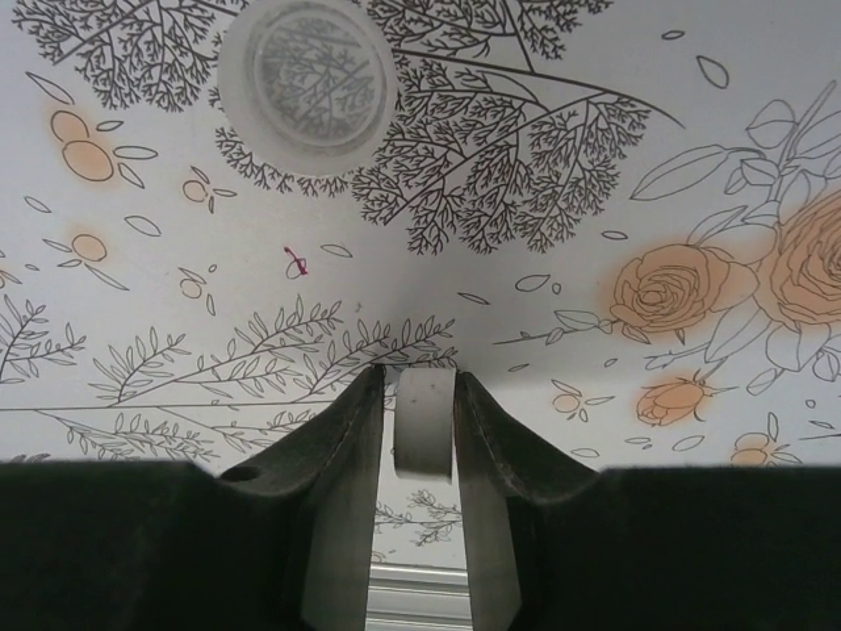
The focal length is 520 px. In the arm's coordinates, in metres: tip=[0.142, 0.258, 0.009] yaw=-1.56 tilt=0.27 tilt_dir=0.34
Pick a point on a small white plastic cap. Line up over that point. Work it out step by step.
Small white plastic cap: pixel (425, 427)
Spot straight below the gripper: (417, 379)
Offset right in the image ~ 0.004 m
Offset up in the image ~ -0.001 m
Image right, in the arm's axes = (cos(yaw), sin(yaw)) = (cos(-1.56), sin(-1.56)) = (0.011, -1.000)
Image up, in the arm's axes = (-sin(yaw), cos(yaw)) = (1.000, 0.011)
Move = offset right * image right + offset up * image up = 0.004 * (0.011, -1.000) + (-0.001) * (1.000, 0.011) = (-0.001, -0.004) m
Goal = tip + move = (0.142, 0.258) + (-0.001, -0.004) = (0.141, 0.254) m
Distance to move = sqrt((-0.001)**2 + (-0.004)**2) = 0.004 m
Lined up before moving (within 0.02 m)? 0.004 < 0.02, so yes
